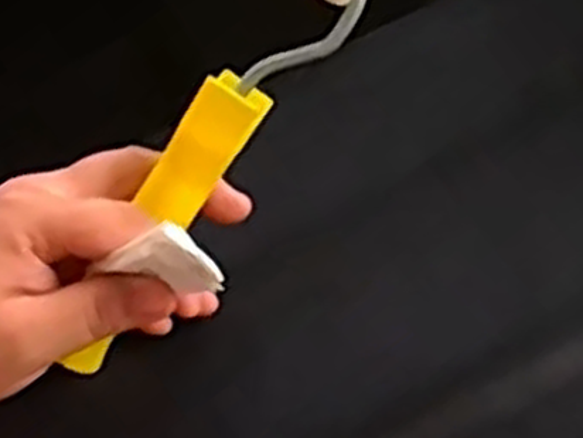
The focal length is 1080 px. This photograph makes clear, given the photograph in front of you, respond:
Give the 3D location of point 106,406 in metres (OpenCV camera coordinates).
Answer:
(-0.080, 0.080, 0.465)

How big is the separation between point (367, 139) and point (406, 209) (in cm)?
3.5

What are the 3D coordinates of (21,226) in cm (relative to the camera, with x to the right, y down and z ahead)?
(-9.9, 0.3, 39.5)

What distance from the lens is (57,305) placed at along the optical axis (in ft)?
1.302

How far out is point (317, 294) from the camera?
1.548 ft

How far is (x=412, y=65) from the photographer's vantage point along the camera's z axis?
1.568 ft

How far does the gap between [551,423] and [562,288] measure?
56 mm

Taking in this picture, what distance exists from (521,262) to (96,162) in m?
0.184

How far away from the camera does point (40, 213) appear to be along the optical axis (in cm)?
39.8

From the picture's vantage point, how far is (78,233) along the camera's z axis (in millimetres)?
403

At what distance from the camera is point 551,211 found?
469 mm

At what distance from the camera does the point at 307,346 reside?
46.8 cm

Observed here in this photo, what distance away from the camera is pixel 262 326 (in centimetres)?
47.2

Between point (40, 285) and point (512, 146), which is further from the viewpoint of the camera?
point (512, 146)

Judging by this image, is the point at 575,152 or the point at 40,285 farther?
the point at 575,152

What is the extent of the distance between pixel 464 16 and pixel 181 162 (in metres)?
0.148

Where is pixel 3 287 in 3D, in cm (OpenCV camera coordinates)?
(-10.4, 2.5, 39.0)

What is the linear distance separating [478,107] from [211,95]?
0.429 feet

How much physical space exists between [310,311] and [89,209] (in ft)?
0.379

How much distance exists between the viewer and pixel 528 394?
454 millimetres
